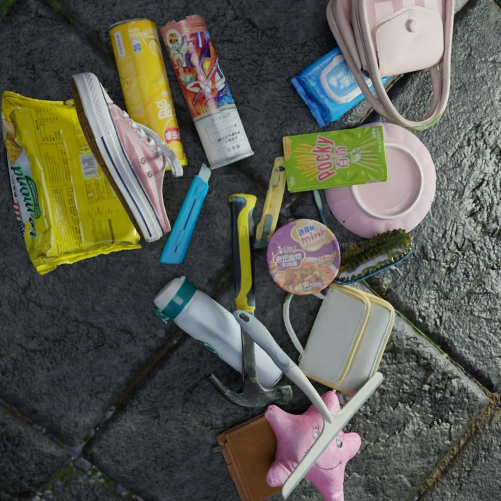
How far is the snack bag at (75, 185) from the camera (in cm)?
89.6
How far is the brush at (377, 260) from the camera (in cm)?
102.0
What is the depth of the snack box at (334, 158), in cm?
98.9
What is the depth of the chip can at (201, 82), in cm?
95.0
